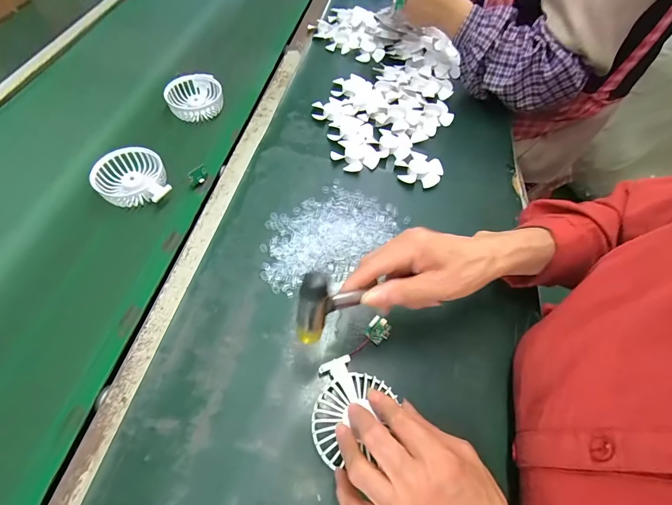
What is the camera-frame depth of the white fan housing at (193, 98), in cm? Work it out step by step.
Opposite edges: (163, 98), (223, 98)
Physical span across the view ≈ 10.0 cm
Span in the image = 223 - 163 = 60 px
Focal length ≈ 340 px
Distance = focal length × physical span / span in the image = 340 × 10.0 / 60 = 56.7 cm
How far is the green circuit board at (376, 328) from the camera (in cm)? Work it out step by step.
Opposite edges: (387, 320), (369, 340)
Physical span across the view ≈ 3.0 cm
Span in the image = √((387 - 369)² + (340 - 320)²) = 27 px
Distance = focal length × physical span / span in the image = 340 × 3.0 / 27 = 37.8 cm
